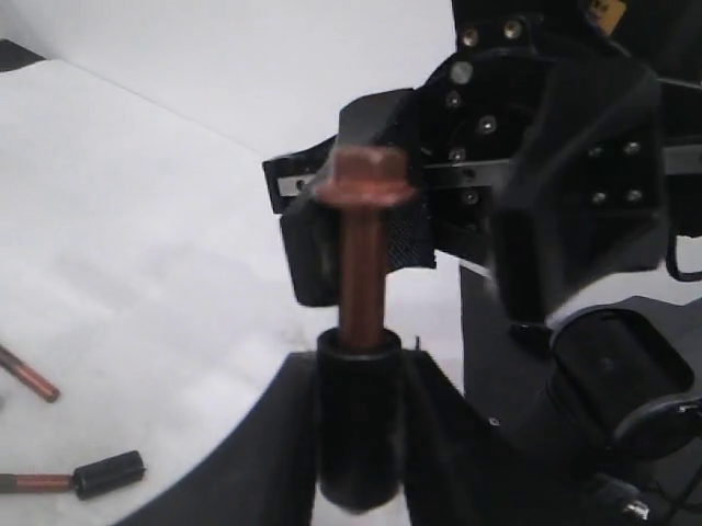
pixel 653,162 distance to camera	129 mm.
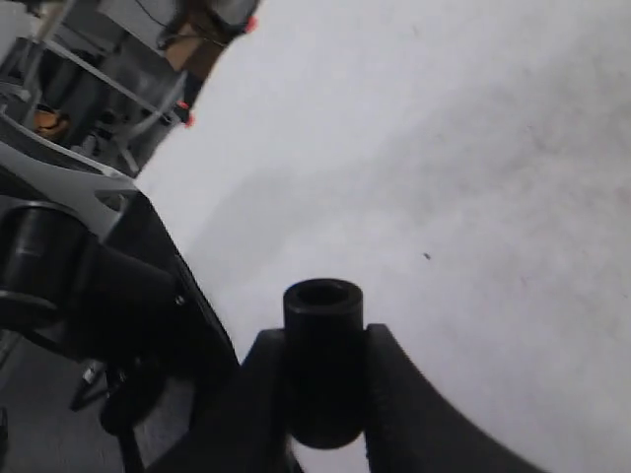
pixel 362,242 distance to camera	375 mm.
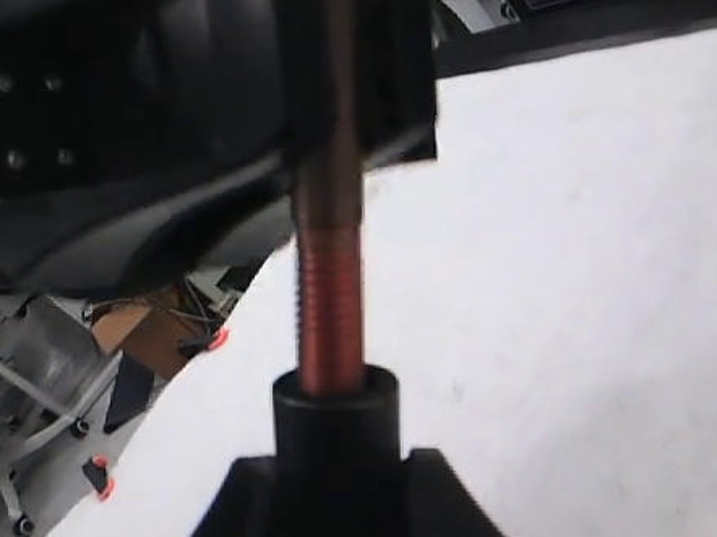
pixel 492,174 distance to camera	609 mm.
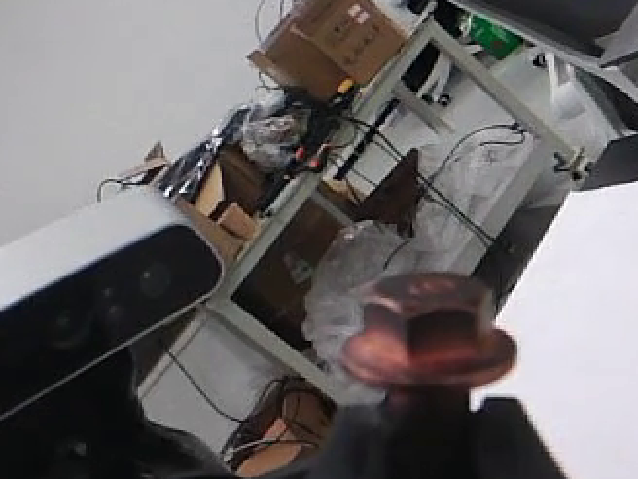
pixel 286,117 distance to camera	2666 mm.
